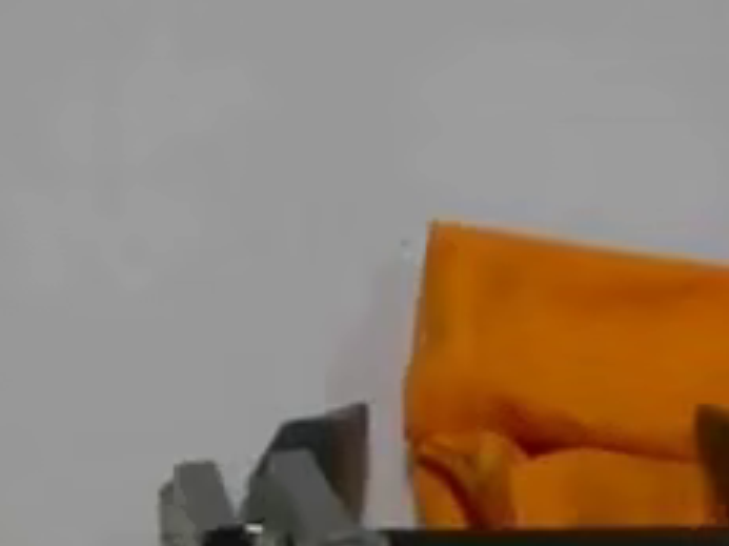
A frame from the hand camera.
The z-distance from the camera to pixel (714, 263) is 29.4 cm.
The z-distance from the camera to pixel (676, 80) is 37.7 cm.
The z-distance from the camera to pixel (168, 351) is 25.7 cm.
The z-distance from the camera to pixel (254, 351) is 25.9 cm.
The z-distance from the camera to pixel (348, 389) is 25.0 cm.
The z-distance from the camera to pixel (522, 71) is 37.6 cm.
